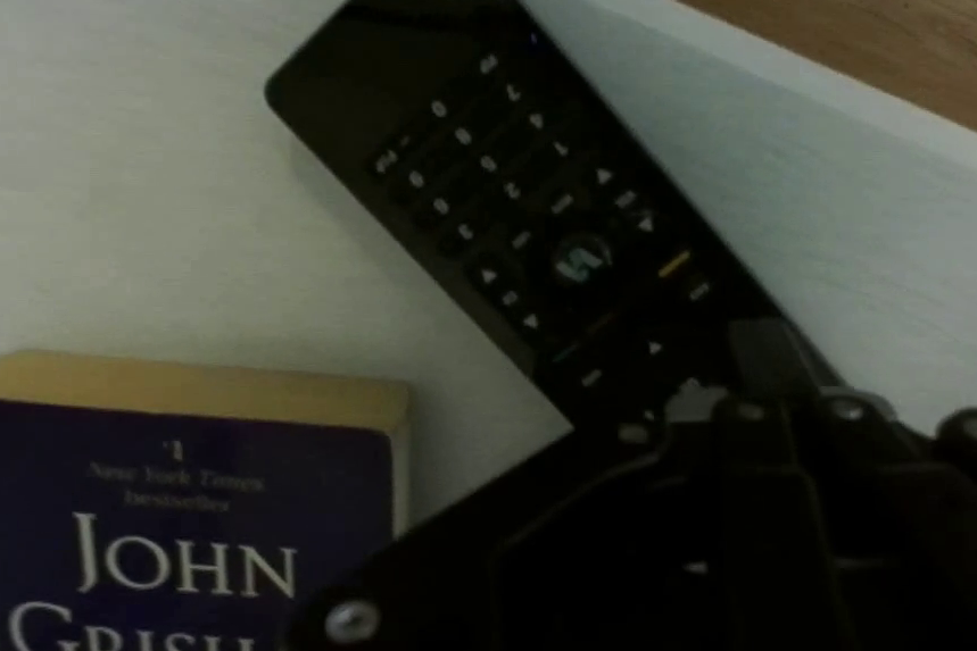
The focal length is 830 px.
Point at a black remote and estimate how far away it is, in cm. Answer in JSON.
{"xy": [521, 172], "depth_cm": 17.8}
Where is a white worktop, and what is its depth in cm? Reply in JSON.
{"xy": [132, 153], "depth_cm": 20.6}
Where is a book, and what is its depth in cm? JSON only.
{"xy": [176, 512], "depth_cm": 19.9}
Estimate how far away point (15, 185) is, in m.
0.209
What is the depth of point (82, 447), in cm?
19.5
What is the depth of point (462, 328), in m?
0.217
